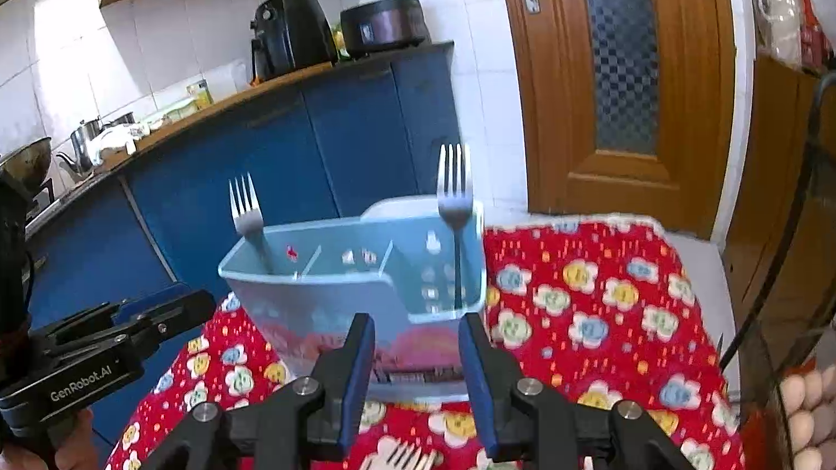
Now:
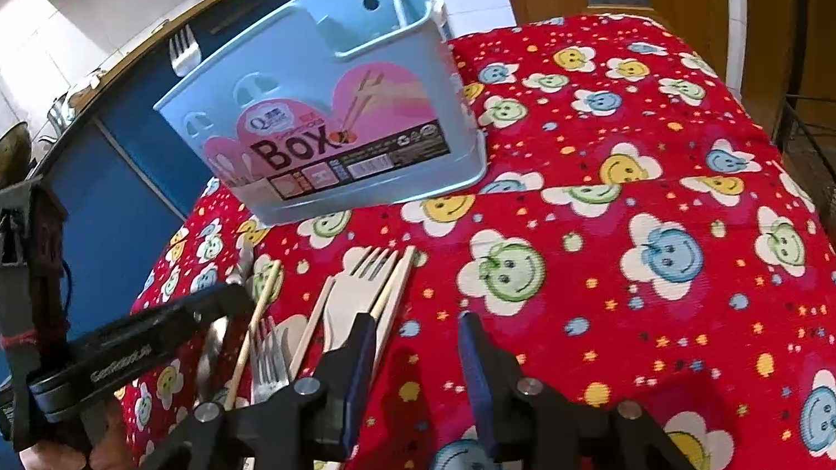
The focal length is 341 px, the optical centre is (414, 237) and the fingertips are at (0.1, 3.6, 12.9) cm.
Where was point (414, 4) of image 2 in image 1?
[472, 274]
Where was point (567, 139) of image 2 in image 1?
[558, 369]
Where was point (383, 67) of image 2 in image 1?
[440, 333]
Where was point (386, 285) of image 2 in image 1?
out of view
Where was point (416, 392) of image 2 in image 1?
out of view
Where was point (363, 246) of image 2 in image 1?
[394, 437]
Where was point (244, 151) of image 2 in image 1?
[303, 343]
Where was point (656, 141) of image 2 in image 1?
[625, 379]
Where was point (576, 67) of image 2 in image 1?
[579, 287]
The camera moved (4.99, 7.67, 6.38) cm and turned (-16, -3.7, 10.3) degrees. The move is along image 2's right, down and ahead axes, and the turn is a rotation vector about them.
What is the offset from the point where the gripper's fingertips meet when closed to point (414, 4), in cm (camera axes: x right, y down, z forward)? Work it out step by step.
Match in image 1: (472, 274)
Lens distortion: too large to triangulate
Estimated depth ≈ 15.6 cm
Right of the camera ≈ 0.0 cm
Down from the camera ≈ -12.8 cm
From the fingertips = (right, down, depth) - fingertips = (0.0, -12.8, 15.6) - (0.1, 3.6, 12.9) = (-0.1, -16.4, 2.7) cm
Would the fingertips close on that exact spot? no
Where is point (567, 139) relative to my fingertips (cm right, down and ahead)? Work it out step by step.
Match in image 1: (558, 369)
Lens distortion: too large to triangulate
Estimated depth ≈ 19.6 cm
Right of the camera ≈ 9.8 cm
Down from the camera ≈ -6.2 cm
From the fingertips = (right, down, depth) - fingertips = (9.8, -6.2, 19.6) - (0.1, 3.6, 12.9) = (9.7, -9.8, 6.7) cm
Would the fingertips close on that exact spot? no
